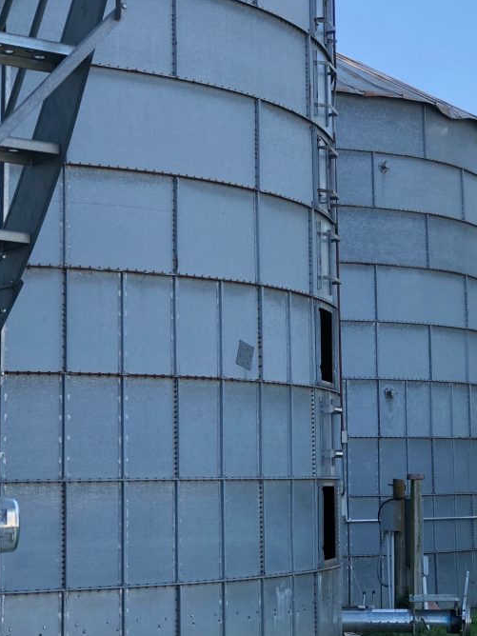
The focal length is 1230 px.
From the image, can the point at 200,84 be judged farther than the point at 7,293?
Yes

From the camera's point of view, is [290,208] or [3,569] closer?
[3,569]

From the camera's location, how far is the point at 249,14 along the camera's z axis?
15421mm

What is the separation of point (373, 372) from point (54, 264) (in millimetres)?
10813

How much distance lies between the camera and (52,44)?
5.87m

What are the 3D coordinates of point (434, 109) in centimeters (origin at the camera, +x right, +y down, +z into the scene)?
(393, -417, 2439)

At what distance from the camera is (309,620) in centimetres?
1536

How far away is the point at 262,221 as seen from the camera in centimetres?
1517

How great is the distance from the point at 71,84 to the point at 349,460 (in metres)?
16.8

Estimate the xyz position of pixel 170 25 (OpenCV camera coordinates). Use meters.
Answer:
(-0.80, -3.46, 14.46)

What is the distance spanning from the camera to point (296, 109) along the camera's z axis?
633 inches

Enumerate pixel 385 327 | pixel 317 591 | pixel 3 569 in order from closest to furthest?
pixel 3 569 → pixel 317 591 → pixel 385 327

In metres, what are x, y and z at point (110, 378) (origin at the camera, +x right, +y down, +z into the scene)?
(-1.40, 0.66, 13.56)

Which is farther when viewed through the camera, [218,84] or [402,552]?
[402,552]

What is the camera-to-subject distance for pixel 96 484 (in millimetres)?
13341

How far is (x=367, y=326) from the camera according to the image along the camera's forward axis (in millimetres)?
23047

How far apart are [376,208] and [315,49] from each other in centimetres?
692

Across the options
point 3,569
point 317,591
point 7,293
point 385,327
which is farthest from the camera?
point 385,327

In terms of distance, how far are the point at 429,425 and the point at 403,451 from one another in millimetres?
845

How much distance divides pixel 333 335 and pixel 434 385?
7.06 meters

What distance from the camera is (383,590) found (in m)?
21.9

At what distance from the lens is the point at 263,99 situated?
15.4 metres

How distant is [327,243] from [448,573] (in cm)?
926
